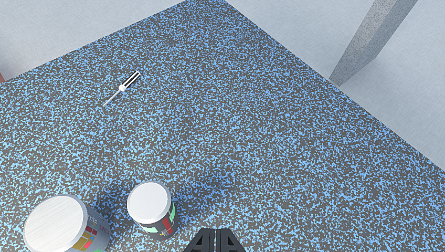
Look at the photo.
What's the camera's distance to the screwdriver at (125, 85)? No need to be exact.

22 in.

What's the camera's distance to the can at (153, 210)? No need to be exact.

13 in.

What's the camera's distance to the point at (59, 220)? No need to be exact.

13 in.

